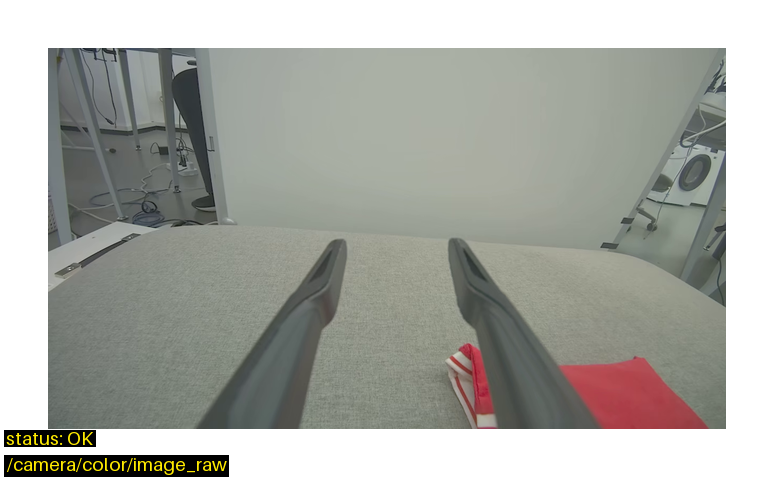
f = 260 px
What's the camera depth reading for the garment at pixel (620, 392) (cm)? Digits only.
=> 23.7
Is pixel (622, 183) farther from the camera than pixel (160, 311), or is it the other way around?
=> pixel (622, 183)
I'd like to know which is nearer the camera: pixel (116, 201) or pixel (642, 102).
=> pixel (642, 102)
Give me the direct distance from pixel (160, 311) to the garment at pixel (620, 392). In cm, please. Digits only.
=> 47.3
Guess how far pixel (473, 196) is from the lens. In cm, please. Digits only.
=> 71.4
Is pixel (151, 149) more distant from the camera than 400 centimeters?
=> no
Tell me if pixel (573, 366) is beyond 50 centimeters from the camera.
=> no
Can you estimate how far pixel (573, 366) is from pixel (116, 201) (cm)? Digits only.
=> 159.4
